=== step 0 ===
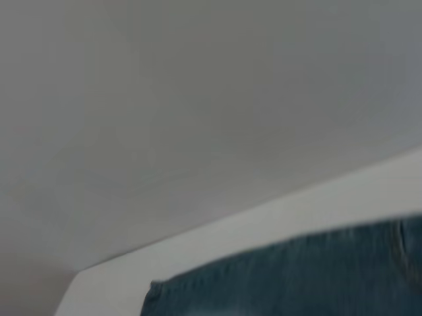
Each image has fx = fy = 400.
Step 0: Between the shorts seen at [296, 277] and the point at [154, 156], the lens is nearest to the shorts seen at [296, 277].
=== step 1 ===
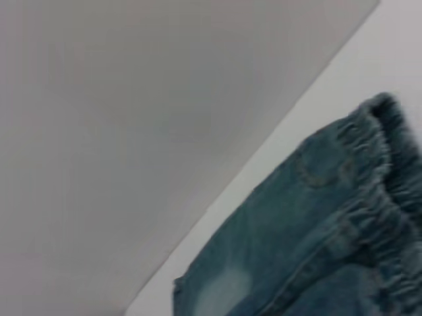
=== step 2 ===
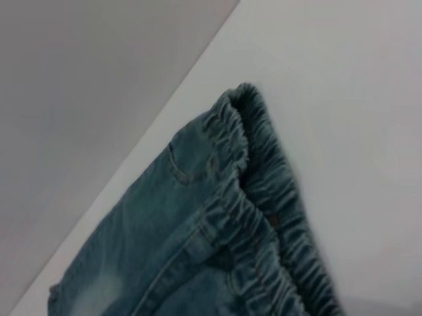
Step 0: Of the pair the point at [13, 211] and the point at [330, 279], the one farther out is the point at [13, 211].
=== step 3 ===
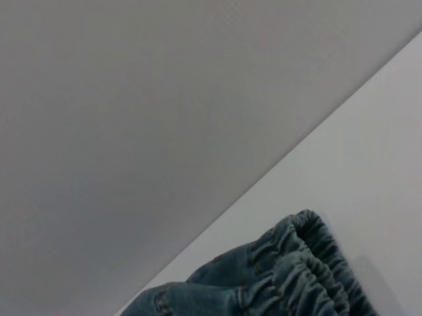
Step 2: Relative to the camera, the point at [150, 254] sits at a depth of 0.385 meters.
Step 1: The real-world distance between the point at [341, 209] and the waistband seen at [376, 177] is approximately 0.039 meters.
